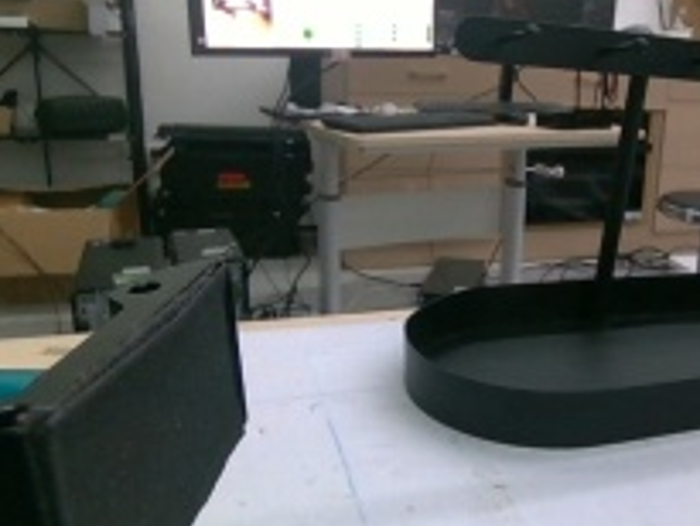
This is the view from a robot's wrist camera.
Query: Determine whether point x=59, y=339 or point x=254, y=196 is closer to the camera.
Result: point x=59, y=339
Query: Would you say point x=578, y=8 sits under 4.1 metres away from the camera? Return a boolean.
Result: true
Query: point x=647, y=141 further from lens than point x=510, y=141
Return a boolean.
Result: true
